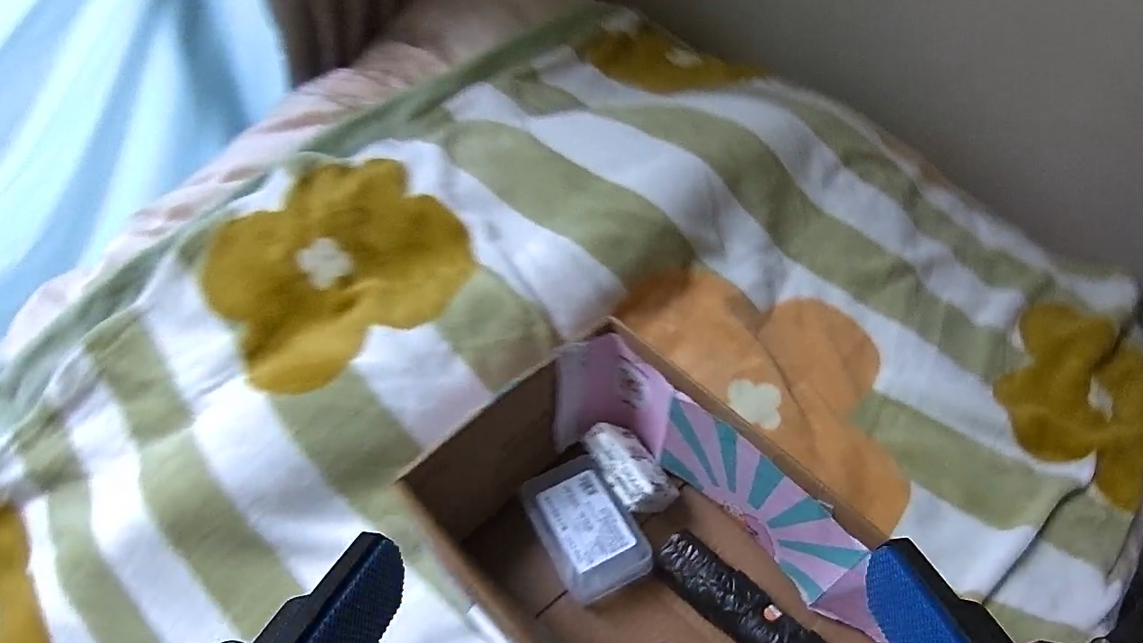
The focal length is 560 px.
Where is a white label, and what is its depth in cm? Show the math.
Location: (584, 516)
Opposite edges: (555, 536), (614, 503)
Size in the image = √((614 − 555)² + (536 − 503)²) = 68 px
True size ≈ 4.4 cm
Depth = focal length × true size ÷ size in the image = 560 × 4.4 ÷ 68 = 36.2 cm
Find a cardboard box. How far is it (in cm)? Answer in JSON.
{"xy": [464, 487], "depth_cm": 33.4}
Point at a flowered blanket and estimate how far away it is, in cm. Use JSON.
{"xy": [179, 455], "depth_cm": 32.7}
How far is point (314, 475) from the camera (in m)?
0.35
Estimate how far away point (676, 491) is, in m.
0.38
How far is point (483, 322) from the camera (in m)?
0.41
